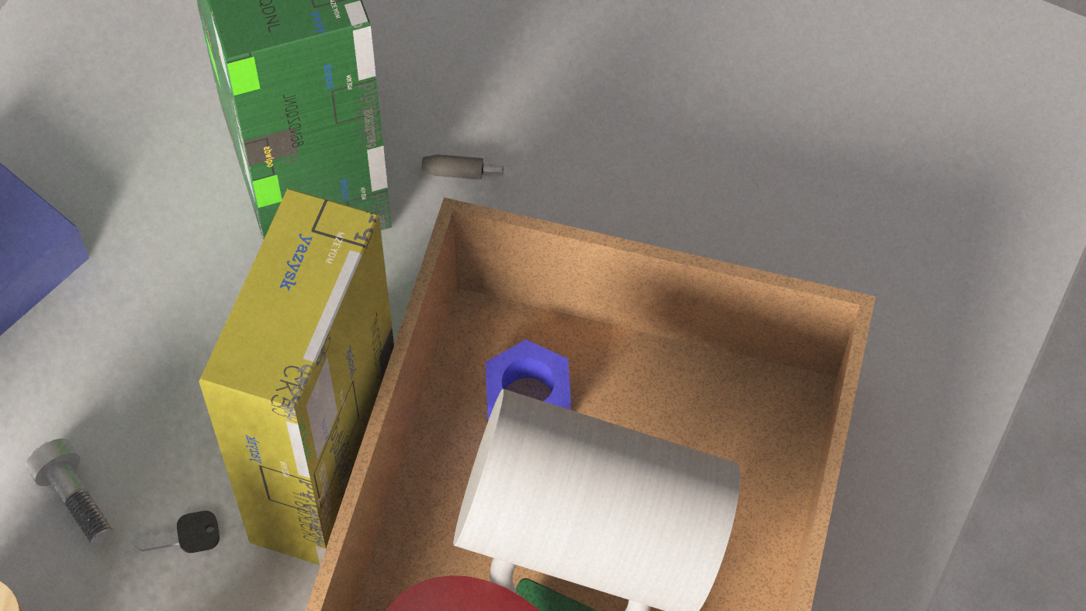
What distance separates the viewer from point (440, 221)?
2.966ft

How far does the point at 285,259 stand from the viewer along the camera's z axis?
78.8 centimetres

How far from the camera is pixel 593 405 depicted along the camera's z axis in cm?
94.0

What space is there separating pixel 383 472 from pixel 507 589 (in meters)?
0.088

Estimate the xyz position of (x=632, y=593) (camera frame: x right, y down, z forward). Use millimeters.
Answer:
(36, 117, 807)

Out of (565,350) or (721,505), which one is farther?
(565,350)

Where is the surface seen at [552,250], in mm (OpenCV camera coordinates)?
(4, -25, 914)

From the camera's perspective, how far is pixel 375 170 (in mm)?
939

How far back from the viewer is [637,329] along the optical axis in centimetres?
95.9

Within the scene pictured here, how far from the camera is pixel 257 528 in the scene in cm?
88.7

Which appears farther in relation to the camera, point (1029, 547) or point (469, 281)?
point (1029, 547)

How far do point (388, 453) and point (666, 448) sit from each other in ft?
0.463

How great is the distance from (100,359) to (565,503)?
28.0cm

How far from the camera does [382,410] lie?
2.815 ft

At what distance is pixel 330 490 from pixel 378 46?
0.930 feet

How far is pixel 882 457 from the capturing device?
3.059 ft

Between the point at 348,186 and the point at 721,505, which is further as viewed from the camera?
the point at 348,186
